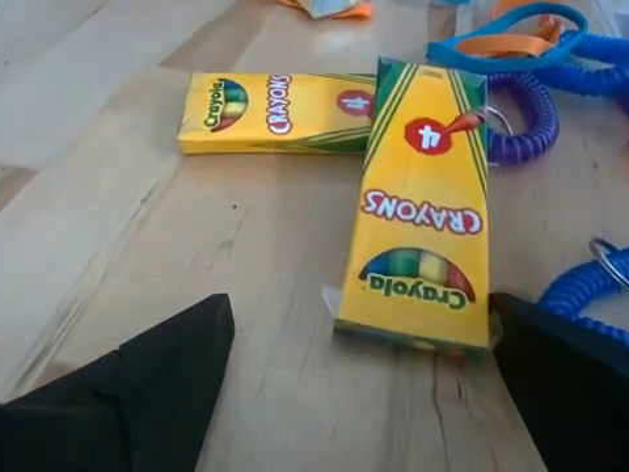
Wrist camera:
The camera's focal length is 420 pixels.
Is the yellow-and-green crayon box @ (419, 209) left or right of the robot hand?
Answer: Right.
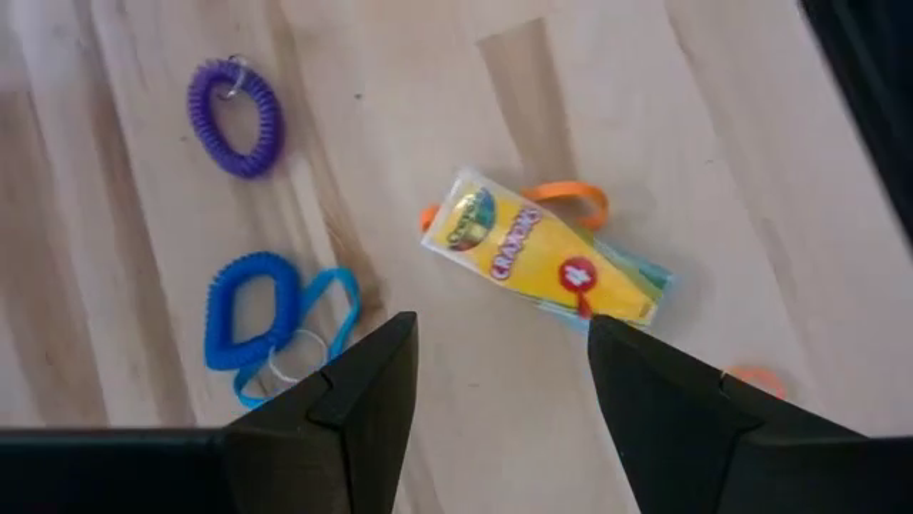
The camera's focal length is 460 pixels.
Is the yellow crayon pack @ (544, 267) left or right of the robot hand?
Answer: Right.
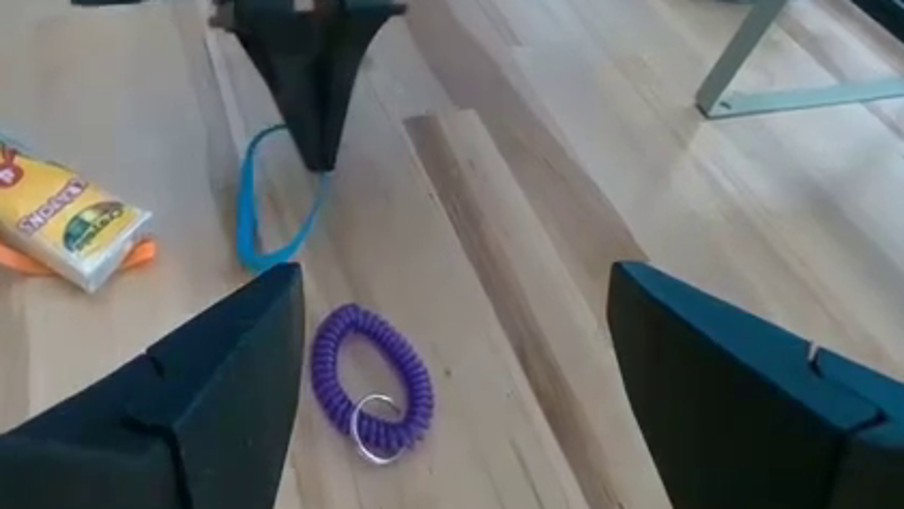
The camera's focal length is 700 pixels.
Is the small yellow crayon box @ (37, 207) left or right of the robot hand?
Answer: Left.
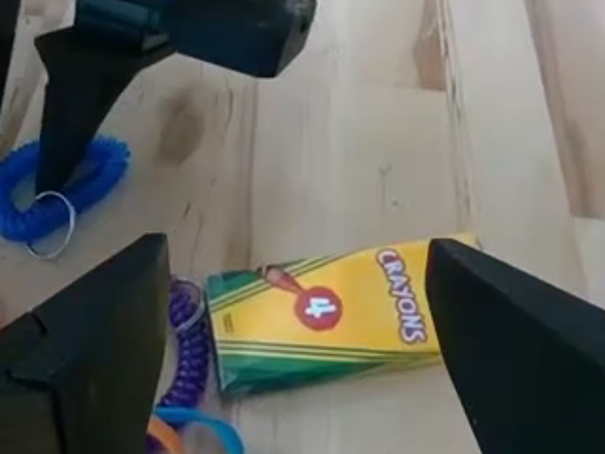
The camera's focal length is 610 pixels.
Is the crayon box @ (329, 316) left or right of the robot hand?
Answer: Right.
